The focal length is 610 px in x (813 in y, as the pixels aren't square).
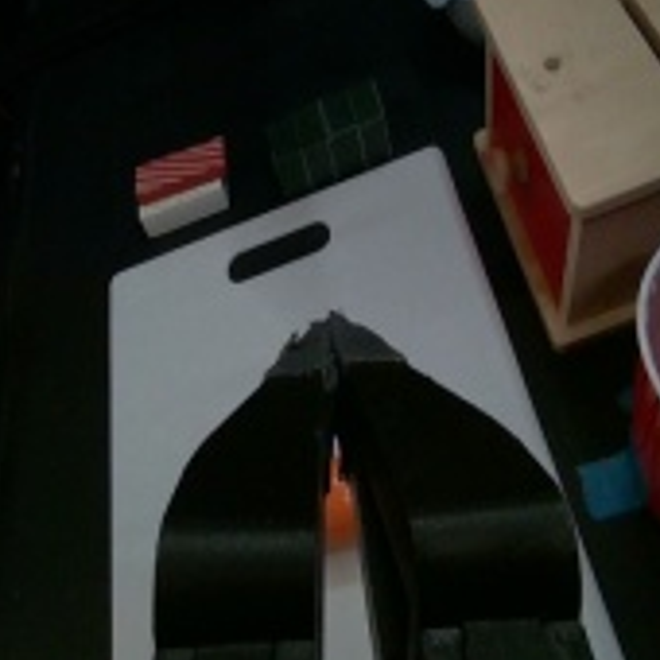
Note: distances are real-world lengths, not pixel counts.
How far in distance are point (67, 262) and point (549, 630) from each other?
56.3 centimetres

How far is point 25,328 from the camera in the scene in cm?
53.5

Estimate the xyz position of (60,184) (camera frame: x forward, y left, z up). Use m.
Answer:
(0.613, 0.281, 0.113)

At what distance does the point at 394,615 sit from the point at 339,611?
28.2 cm

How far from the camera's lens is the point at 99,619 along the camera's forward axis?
403 mm

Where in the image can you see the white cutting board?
[269, 363]

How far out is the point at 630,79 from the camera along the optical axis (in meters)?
0.341

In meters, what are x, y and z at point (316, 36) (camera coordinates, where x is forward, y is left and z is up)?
(0.620, 0.014, 0.228)

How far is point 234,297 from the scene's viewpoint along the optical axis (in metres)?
0.495

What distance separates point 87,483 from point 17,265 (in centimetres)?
21.9

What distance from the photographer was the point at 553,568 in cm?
7.3

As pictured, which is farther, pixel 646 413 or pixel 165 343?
pixel 165 343

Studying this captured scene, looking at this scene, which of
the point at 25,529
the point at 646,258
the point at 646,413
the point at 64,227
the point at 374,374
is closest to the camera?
the point at 374,374

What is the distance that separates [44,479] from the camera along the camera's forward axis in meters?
0.461

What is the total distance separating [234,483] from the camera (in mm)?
81

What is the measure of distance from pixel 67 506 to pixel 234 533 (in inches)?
16.63

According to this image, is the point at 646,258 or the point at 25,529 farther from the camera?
the point at 25,529

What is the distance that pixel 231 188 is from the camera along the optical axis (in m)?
0.551
